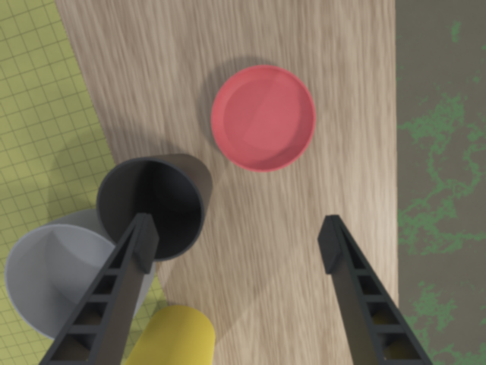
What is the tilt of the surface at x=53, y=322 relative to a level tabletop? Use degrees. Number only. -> 89
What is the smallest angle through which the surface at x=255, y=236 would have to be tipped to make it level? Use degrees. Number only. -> 0
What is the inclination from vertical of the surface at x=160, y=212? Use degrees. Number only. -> 5
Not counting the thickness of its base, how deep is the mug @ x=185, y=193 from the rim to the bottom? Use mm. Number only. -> 77
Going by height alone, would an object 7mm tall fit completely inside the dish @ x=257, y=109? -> Yep
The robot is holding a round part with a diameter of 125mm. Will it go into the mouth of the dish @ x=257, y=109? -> Nope
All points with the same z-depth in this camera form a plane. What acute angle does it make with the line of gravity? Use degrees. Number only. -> 77
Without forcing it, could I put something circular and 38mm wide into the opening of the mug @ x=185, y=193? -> Yep
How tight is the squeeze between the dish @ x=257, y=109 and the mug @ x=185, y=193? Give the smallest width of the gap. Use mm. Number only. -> 20
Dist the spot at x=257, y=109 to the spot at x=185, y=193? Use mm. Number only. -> 100
